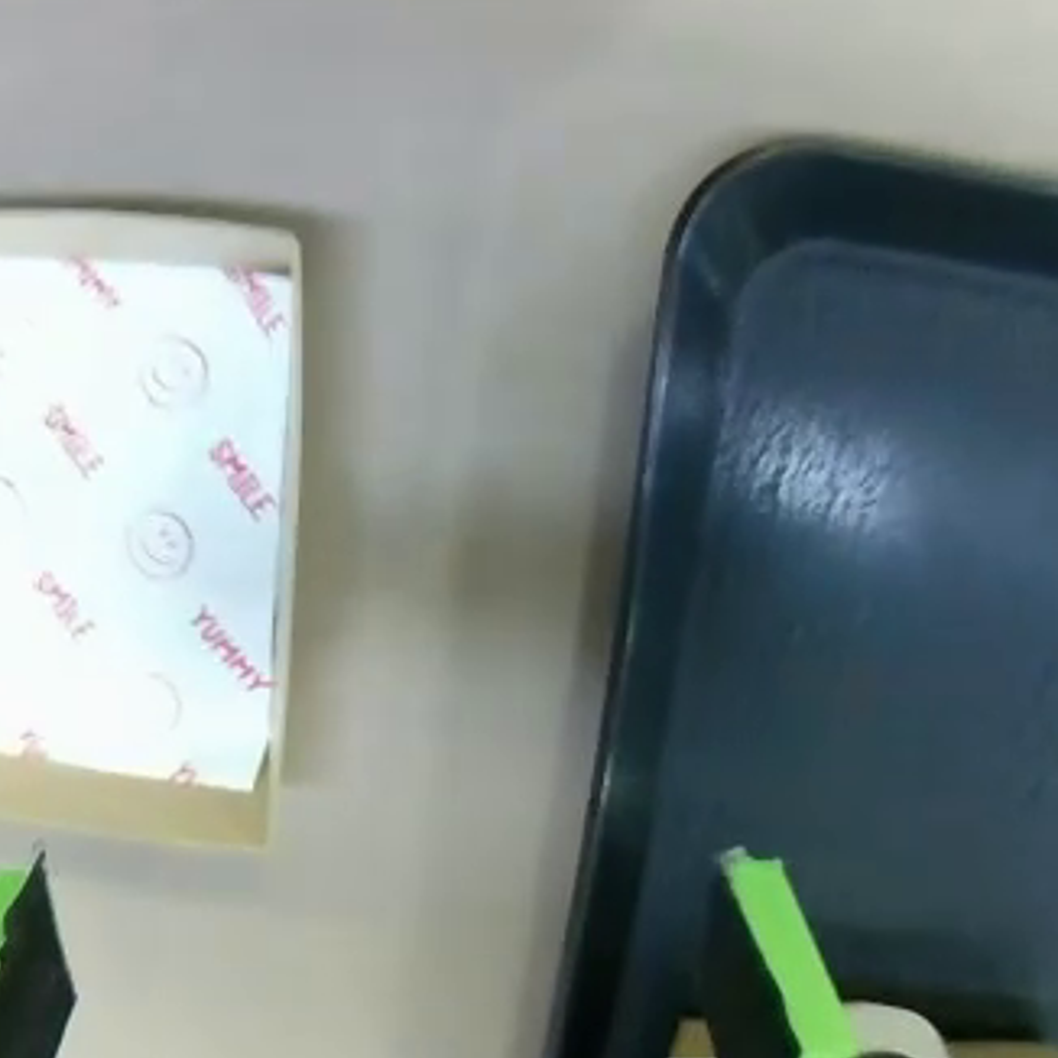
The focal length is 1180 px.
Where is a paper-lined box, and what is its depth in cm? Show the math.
Pixel: (43, 433)
Endpoints: (25, 820), (49, 214)
Size in the image = sqrt((49 - 25)^2 + (820 - 214)^2) = 606 px
Actual size: about 15.5 cm
Depth = focal length * actual size / size in the image = 1180 * 15.5 / 606 = 30.2 cm
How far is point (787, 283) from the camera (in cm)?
24.7
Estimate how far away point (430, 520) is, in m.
0.28
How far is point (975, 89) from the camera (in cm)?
23.3
